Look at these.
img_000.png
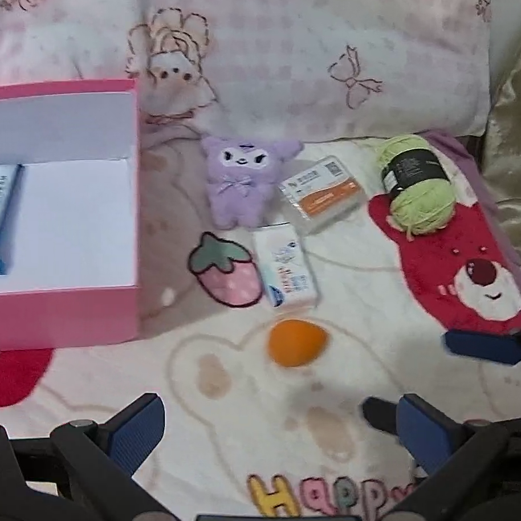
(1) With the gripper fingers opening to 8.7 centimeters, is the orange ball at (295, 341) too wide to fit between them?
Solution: No.
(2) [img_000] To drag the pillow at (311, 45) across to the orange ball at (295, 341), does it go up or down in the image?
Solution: Down.
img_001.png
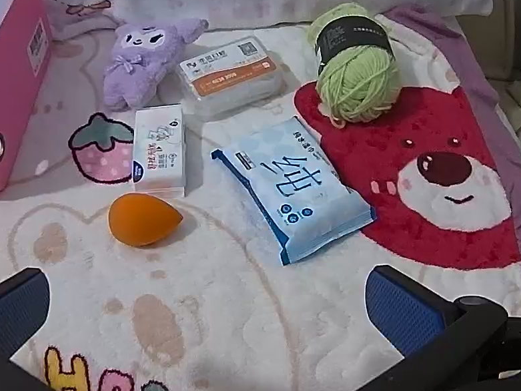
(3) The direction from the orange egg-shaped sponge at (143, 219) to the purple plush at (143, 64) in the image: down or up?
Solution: Up.
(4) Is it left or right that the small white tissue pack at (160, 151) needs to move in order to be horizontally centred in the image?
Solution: Right.
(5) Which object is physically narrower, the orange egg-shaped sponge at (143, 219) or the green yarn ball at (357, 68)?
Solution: The orange egg-shaped sponge.
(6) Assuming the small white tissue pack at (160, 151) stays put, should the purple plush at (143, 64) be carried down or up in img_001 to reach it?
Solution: Down.
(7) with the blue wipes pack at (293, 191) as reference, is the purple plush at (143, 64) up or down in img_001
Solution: Up.
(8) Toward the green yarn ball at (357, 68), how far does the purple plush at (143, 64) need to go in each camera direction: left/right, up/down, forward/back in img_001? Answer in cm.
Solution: Right by 18.5 centimeters / down by 1.1 centimeters / back by 5.3 centimeters.
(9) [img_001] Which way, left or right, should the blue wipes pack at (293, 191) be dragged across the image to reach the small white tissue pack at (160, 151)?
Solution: Left.
